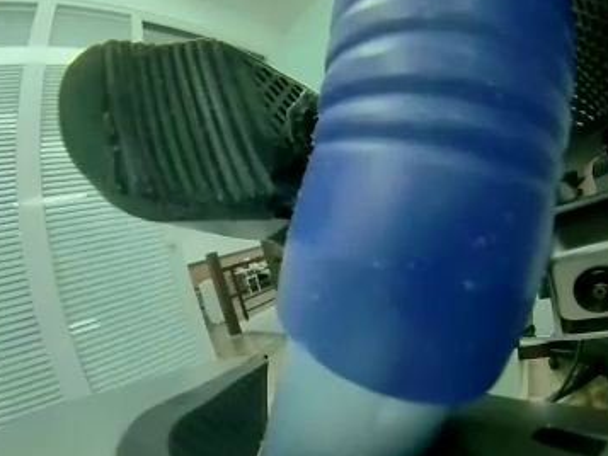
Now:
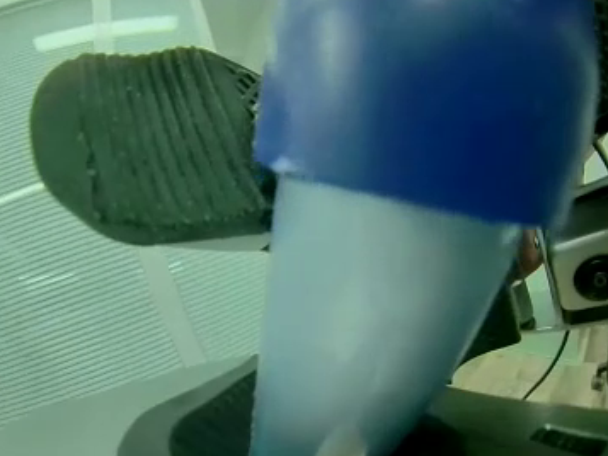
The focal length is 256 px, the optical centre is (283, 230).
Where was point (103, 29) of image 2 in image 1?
[37, 53]
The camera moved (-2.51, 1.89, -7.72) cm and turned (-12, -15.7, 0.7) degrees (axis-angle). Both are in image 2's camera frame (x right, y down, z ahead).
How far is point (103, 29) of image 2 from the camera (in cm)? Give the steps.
Same point in image 1: (37, 53)
Lens distortion: too large to triangulate
Estimated depth ≈ 83.9 cm
